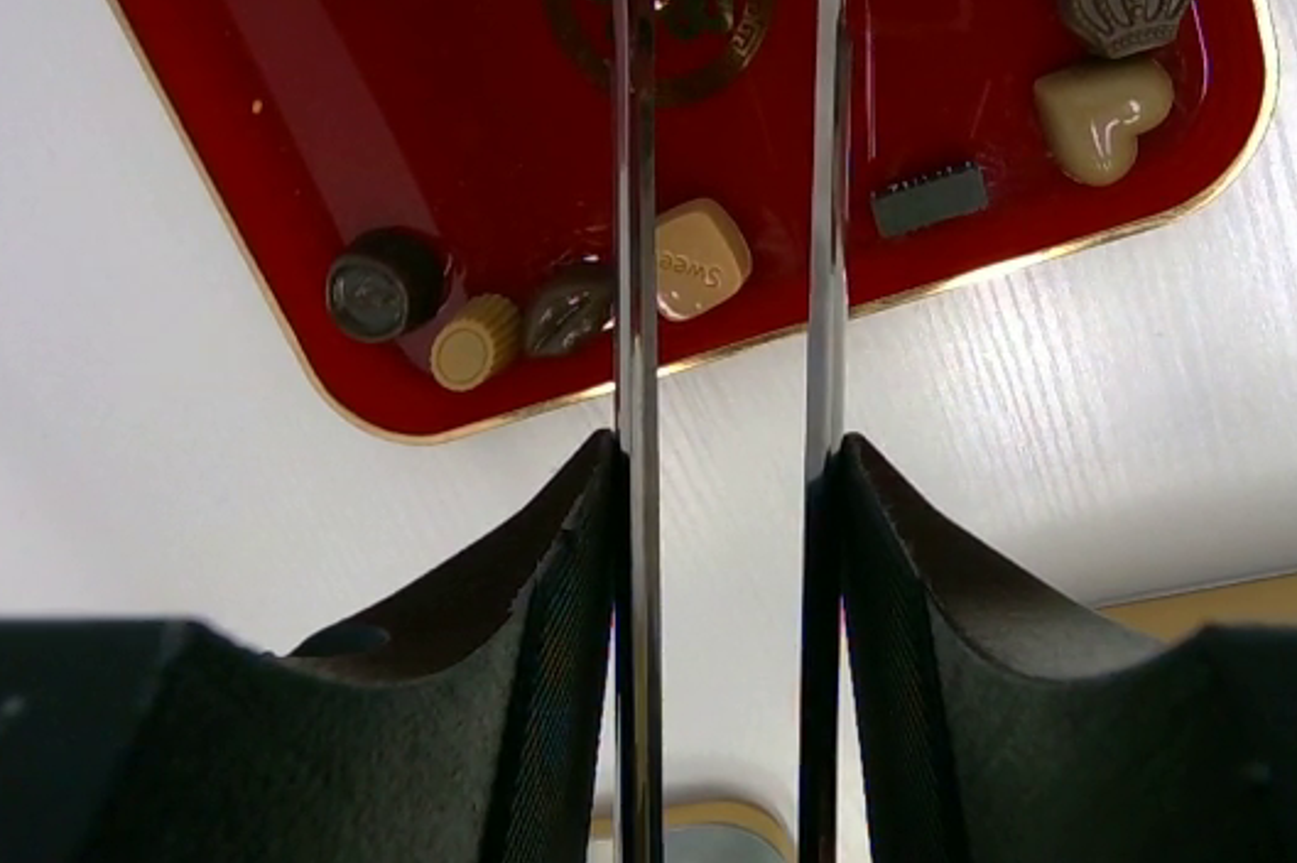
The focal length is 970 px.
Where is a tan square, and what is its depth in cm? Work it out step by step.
Pixel: (702, 258)
Opposite edges: (701, 199), (706, 312)
Span in pixels = √((706 − 701)² + (312 − 199)²) = 113 px
True span ≈ 2.7 cm
Distance = focal length × true span ÷ span in pixels = 970 × 2.7 ÷ 113 = 23.2 cm
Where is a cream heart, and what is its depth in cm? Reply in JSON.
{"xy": [1097, 118], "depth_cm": 20.7}
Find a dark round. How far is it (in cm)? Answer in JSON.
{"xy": [386, 283], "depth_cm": 24.1}
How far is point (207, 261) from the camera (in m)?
0.27
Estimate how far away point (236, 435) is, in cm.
28.5
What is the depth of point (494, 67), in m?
0.23
